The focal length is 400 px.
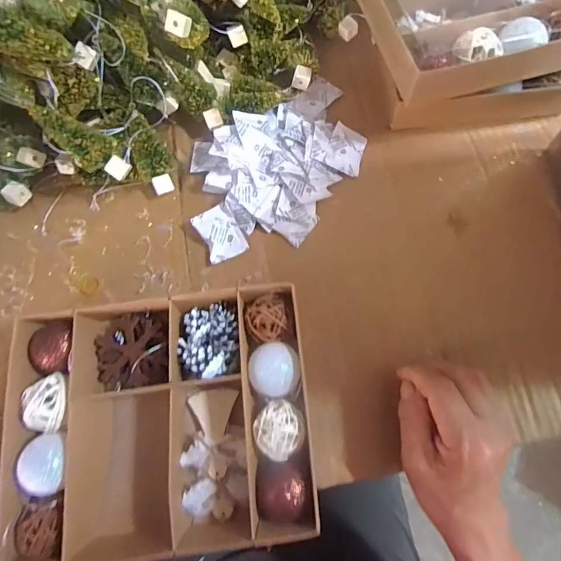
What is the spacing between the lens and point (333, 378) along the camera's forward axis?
32.0 cm

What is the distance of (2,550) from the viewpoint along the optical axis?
11.26 inches

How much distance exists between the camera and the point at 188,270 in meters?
0.364

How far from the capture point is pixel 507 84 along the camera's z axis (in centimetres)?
33.4

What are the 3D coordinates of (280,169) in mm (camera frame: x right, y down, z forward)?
(1, -98, 349)

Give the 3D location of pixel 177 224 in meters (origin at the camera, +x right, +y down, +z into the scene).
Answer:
(-0.093, -0.052, 0.374)

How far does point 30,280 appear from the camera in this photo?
0.371m

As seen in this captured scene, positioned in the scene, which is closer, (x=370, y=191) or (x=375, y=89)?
(x=370, y=191)

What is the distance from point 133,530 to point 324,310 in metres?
0.212

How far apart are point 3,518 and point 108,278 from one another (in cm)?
18.0

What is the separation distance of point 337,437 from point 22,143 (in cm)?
37.3

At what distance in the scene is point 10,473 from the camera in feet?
0.972

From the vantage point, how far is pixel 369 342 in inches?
12.64

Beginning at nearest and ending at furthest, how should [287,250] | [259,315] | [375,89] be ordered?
[259,315] → [287,250] → [375,89]

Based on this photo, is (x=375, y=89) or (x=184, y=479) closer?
(x=184, y=479)

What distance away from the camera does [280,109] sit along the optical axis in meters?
0.391

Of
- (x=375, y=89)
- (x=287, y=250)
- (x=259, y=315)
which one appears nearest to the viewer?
(x=259, y=315)

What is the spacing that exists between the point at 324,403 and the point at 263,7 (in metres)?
0.338

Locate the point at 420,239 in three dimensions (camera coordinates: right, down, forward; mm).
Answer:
(121, -36, 340)

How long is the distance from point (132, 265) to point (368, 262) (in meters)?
0.206

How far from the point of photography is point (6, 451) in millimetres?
296

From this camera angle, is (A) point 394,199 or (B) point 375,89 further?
(B) point 375,89

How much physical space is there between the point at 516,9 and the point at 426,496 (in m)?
0.376
